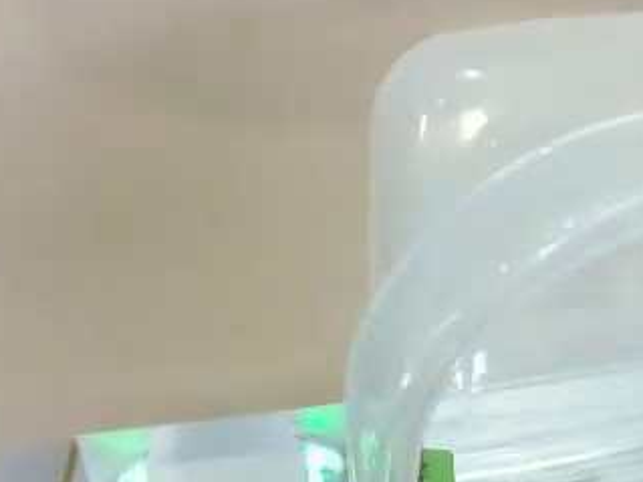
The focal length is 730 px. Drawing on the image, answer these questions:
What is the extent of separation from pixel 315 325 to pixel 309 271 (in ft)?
0.109

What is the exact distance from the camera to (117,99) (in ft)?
1.089

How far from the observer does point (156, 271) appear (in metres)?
0.369

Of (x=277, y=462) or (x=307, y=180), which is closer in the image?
(x=307, y=180)

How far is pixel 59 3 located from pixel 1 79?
4.6 cm

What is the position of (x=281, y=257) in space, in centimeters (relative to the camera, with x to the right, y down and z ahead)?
(-2.1, 0.8, 37.3)

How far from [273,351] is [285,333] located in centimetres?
1.3

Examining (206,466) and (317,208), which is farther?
(206,466)

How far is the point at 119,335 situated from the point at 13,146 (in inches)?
4.58

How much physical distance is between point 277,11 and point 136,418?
0.237 meters

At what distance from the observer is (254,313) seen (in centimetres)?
38.5

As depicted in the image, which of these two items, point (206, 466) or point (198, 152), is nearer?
point (198, 152)

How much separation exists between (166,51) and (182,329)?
0.147 metres

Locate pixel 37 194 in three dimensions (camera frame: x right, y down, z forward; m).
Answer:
(-0.141, -0.025, 0.345)

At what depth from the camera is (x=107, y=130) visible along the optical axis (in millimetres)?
337

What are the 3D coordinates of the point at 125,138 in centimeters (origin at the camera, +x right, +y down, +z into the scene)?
(-9.3, -5.0, 34.0)

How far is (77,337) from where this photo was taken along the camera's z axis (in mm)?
380

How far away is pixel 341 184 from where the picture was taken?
1.184 ft

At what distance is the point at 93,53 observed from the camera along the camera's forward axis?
12.68 inches

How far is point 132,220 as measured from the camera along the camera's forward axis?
357 millimetres

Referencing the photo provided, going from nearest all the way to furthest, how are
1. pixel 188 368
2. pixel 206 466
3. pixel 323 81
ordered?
pixel 323 81, pixel 188 368, pixel 206 466

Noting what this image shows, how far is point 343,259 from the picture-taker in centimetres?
37.7

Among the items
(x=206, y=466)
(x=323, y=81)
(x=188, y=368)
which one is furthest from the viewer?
(x=206, y=466)
